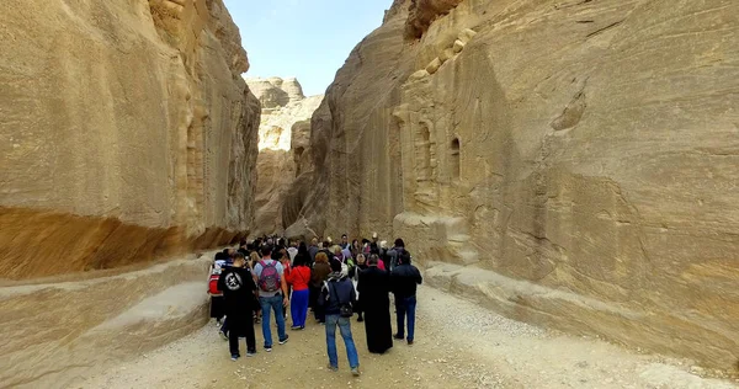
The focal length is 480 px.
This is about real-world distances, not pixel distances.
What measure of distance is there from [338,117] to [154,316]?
17.4 meters

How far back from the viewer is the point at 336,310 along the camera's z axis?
6.00m

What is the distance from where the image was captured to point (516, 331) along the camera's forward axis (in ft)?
23.0

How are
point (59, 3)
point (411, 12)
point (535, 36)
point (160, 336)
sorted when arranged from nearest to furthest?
1. point (59, 3)
2. point (160, 336)
3. point (535, 36)
4. point (411, 12)

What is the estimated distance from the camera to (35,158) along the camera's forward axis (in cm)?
525

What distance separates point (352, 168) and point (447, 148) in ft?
29.9

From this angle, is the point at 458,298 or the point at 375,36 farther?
the point at 375,36

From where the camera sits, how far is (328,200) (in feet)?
80.9

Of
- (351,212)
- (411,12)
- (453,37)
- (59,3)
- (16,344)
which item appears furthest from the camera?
(351,212)

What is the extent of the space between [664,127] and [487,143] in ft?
14.4

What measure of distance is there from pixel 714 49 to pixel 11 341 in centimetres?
818

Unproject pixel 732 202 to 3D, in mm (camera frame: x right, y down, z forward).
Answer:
(3745, 83, 4965)

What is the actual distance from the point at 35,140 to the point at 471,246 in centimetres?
808

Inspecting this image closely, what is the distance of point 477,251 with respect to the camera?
33.6 ft

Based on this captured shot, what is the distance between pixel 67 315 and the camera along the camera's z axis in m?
5.65

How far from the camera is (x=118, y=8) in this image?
7.96 meters

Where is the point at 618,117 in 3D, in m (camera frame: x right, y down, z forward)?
(3.32, -1.02, 6.40)

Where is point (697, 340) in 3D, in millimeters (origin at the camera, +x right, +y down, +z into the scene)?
(3472, 1544, 5086)

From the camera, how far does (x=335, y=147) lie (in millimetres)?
23547

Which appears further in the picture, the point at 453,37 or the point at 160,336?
the point at 453,37

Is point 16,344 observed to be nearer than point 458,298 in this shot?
Yes

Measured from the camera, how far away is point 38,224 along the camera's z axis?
540 centimetres

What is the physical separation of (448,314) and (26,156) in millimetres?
6439
